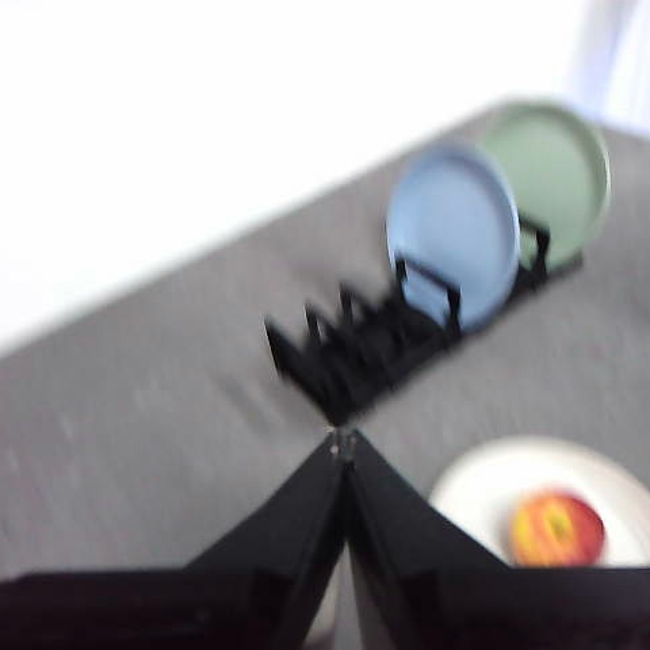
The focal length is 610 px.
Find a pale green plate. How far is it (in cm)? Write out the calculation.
Position in the image: (549, 155)
Endpoints: (519, 103), (593, 233)
Apparent span = √((593 - 519)² + (233 - 103)²) = 150 px
Physical span ≈ 18.5 cm
Depth = focal length × physical span / apparent span = 610 × 18.5 / 150 = 75.2 cm
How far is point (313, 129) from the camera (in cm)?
94.8
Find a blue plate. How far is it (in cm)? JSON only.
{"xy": [452, 215], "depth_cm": 70.8}
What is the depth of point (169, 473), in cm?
62.8
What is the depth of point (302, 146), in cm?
95.2
